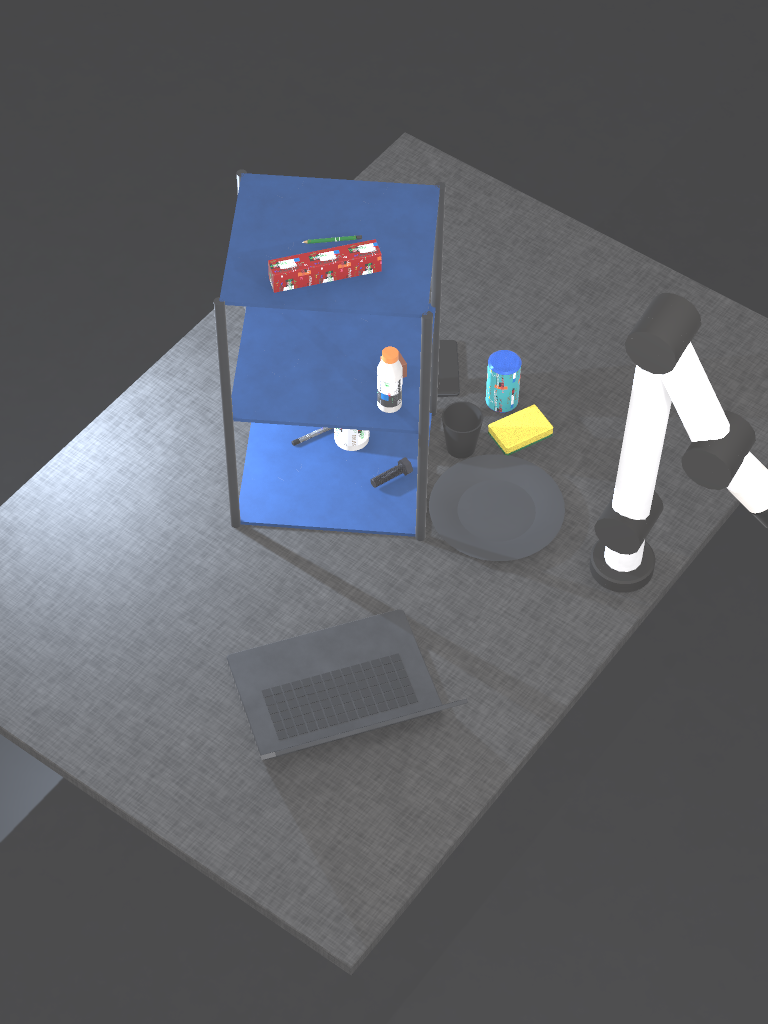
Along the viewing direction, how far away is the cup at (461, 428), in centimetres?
447 cm
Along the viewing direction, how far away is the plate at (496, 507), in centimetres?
438 cm
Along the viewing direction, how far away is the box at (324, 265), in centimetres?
386 cm
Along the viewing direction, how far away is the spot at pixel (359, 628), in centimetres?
419 cm
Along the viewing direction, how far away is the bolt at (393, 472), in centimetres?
440 cm
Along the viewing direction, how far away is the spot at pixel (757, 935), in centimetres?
463 cm
